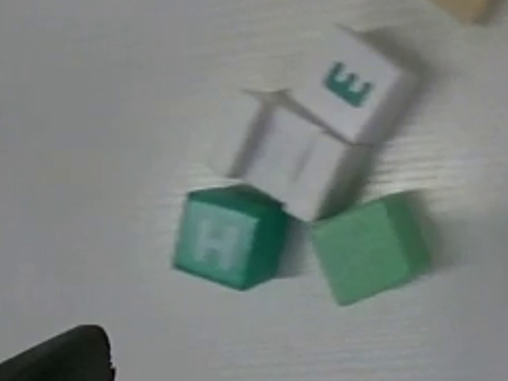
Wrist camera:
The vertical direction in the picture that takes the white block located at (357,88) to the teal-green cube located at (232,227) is down.
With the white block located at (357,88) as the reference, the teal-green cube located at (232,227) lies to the left in the picture.
